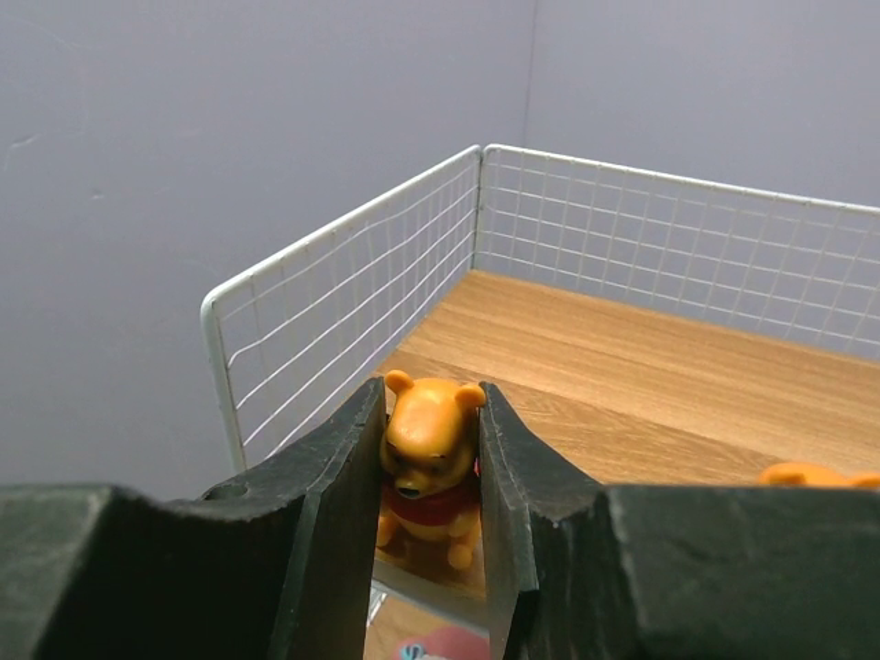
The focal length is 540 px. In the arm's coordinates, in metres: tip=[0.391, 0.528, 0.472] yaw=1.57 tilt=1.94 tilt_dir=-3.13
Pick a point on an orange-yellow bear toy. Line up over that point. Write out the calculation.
Orange-yellow bear toy: pixel (429, 443)
Spot straight below the gripper: (427, 490)
Offset right in the image ~ 0.001 m
Offset up in the image ~ -0.031 m (measured parallel to the ground, though from here the point appears above the landing spot)
Image right, in the arm's axes = (cos(yaw), sin(yaw)) = (cos(1.57), sin(1.57)) = (0.001, 1.000)
Image up, in the arm's axes = (-sin(yaw), cos(yaw)) = (-1.000, 0.001)
Move = offset right * image right + offset up * image up = 0.001 * (0.001, 1.000) + (-0.031) * (-1.000, 0.001) = (0.031, 0.001) m
Goal = tip + move = (0.391, 0.528) + (0.031, 0.001) = (0.422, 0.529) m
Distance to move = sqrt(0.031**2 + 0.001**2) = 0.031 m
Already lined up (within 0.02 m)? 0.031 >= 0.02, so no
